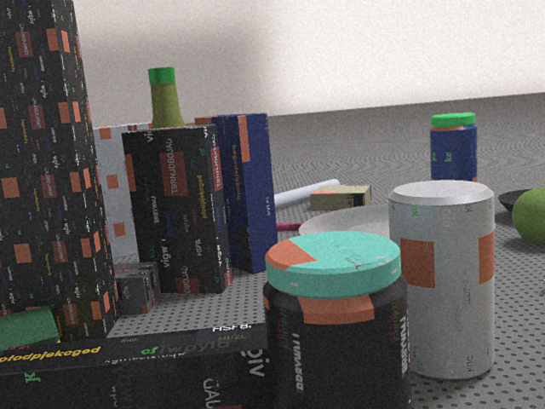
Taking depth into account, what's the distance between the jar at pixel (337, 323) and the box at pixel (246, 187)? -> about 13 inches
Quick one: point (383, 406) or the box at pixel (246, 187), which is farther out from the camera? -> the box at pixel (246, 187)
If I'm looking through this camera, how far away is point (476, 364)? -> about 13 inches
What distance separates the jar at pixel (337, 323) from the camera? -> about 10 inches
Depth reading at the can at pixel (447, 275)? -> about 13 inches
What's the 3D distance the can at pixel (447, 275) to point (19, 148)? -> about 13 inches
